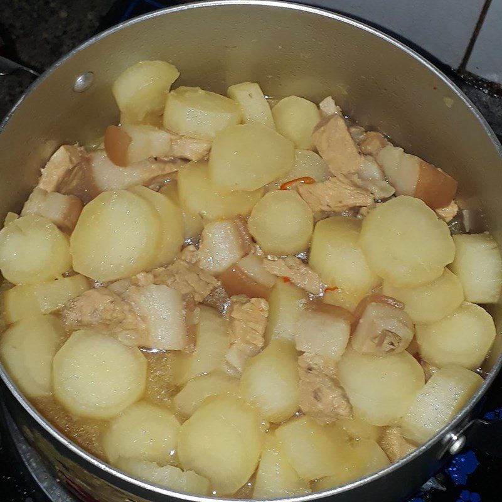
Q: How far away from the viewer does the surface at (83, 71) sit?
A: 0.499 metres.
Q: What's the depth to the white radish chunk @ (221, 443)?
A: 0.436 metres.
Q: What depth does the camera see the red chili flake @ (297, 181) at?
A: 0.512 metres.
